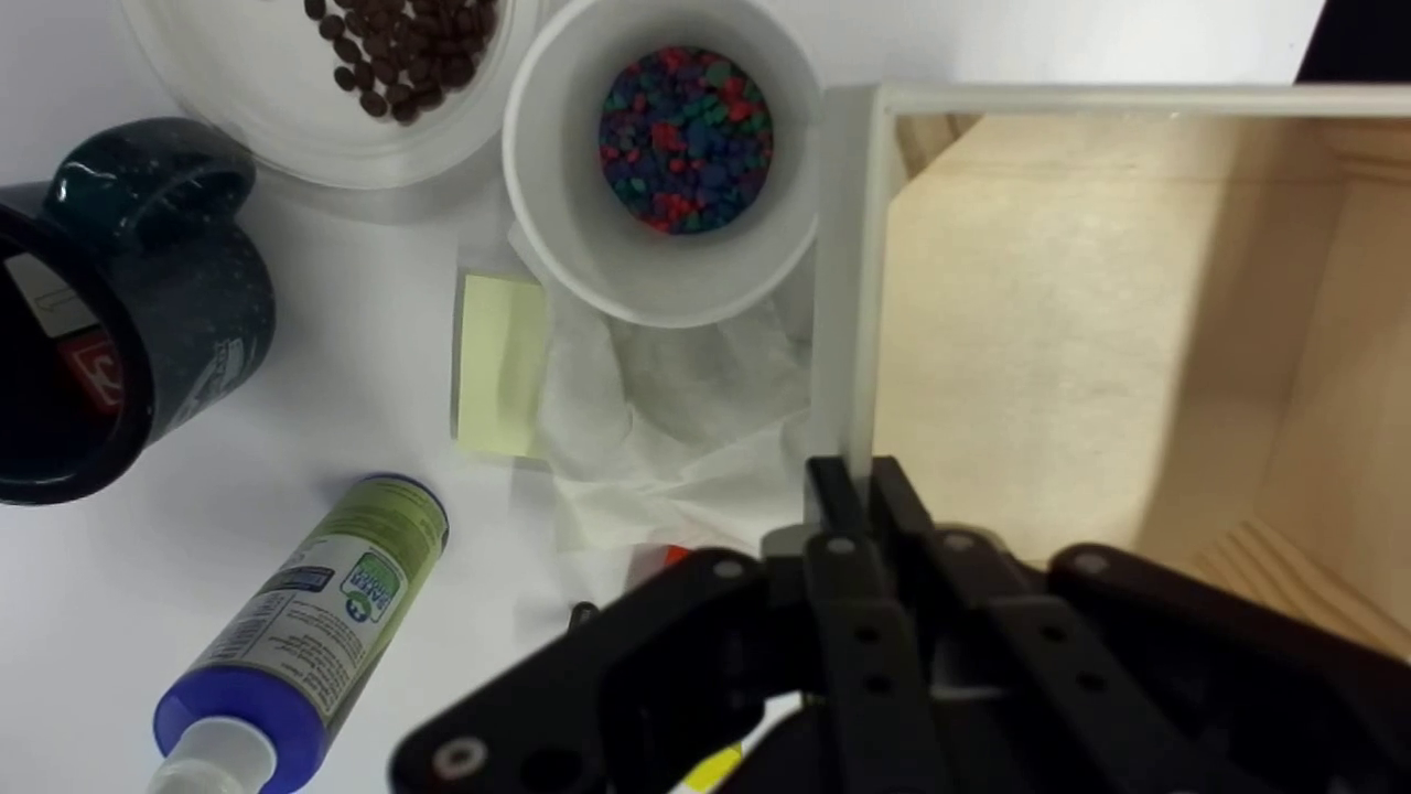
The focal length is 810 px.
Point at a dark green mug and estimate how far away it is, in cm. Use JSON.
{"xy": [215, 308], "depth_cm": 28.7}
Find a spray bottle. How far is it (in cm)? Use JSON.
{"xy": [315, 623], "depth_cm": 26.2}
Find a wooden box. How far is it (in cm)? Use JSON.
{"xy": [1025, 354], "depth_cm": 21.6}
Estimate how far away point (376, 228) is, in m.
0.318
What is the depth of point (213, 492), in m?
0.359
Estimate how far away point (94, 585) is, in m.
0.371
